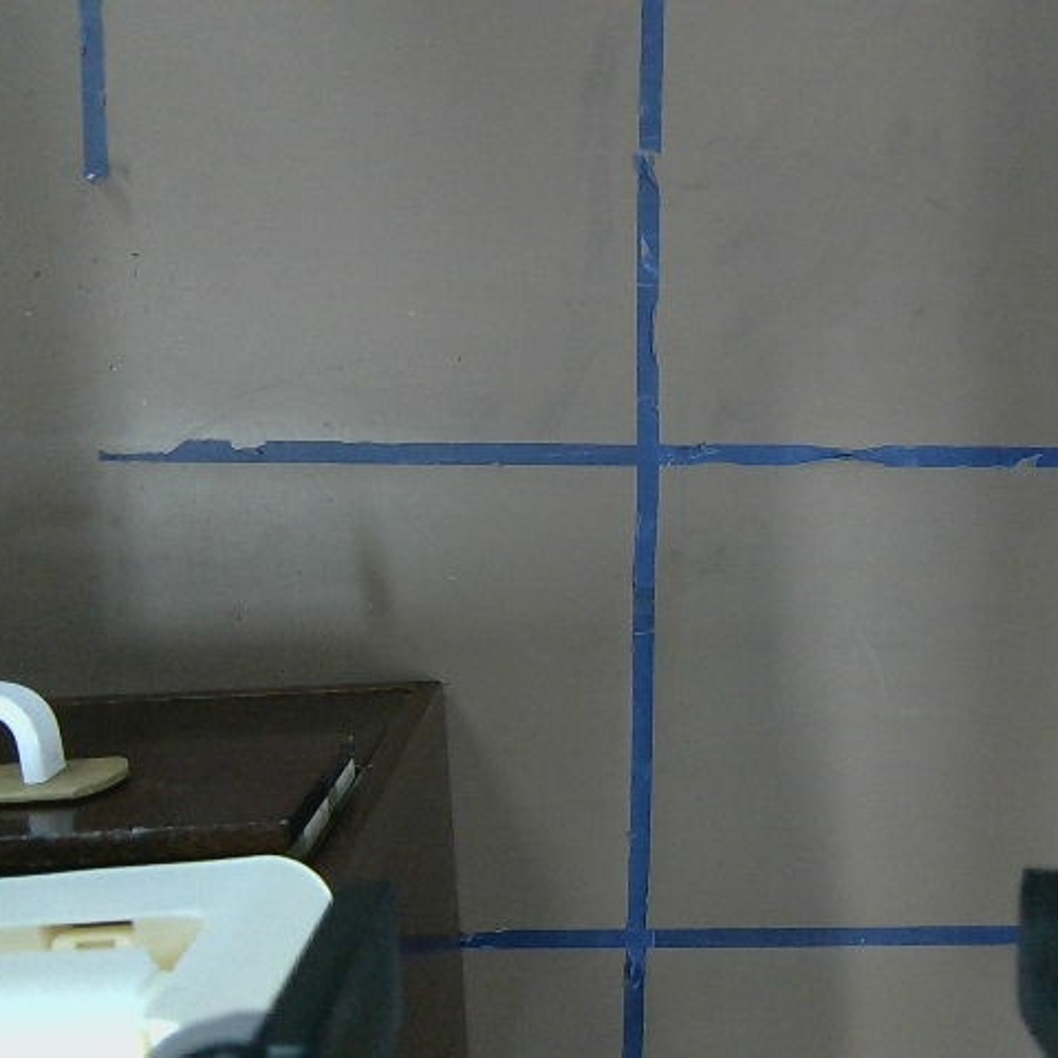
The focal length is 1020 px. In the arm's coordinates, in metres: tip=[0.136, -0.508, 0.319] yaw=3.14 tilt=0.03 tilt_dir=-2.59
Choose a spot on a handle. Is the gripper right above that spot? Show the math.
Handle: pixel (9, 704)
Spot straight below the gripper: (635, 599)
Gap right in the image ~ -0.226 m
Gap up in the image ~ -0.015 m
Image right, in the arm's axes = (cos(yaw), sin(yaw)) = (cos(3.14), sin(3.14)) = (-1.000, 0.002)
Image up, in the arm's axes = (-sin(yaw), cos(yaw)) = (-0.002, -1.000)
Move = gap right * image right + gap up * image up = -0.226 * (-1.000, 0.002) + (-0.015) * (-0.002, -1.000) = (0.226, 0.015) m
Target = tip + move = (0.136, -0.508) + (0.226, 0.015) = (0.362, -0.493) m
Distance to move = sqrt(0.226**2 + 0.015**2) = 0.226 m
Lined up (within 0.02 m)? 0.226 >= 0.02, so no
